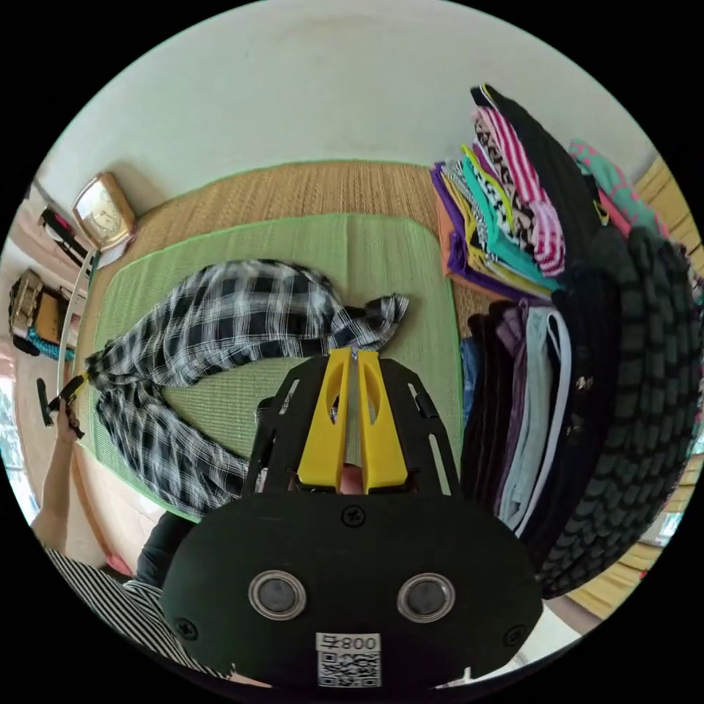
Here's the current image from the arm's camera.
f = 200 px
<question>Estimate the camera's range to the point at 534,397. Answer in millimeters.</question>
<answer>about 165 mm</answer>
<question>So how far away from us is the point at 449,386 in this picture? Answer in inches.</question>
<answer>about 11.1 in</answer>
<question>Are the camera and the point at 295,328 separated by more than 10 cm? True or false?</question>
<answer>true</answer>
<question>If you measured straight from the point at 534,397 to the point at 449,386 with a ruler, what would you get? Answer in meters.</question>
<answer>about 0.129 m</answer>
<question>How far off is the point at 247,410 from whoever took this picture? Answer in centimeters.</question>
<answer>about 28.0 cm</answer>
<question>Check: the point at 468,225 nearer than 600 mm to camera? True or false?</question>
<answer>true</answer>
